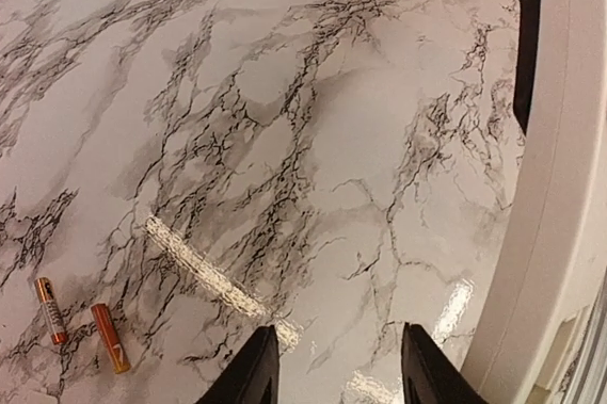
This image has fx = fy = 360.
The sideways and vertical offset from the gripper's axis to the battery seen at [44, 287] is 7.2 inches left and 2.2 inches down.
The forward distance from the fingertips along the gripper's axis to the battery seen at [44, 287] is 2.0 inches.
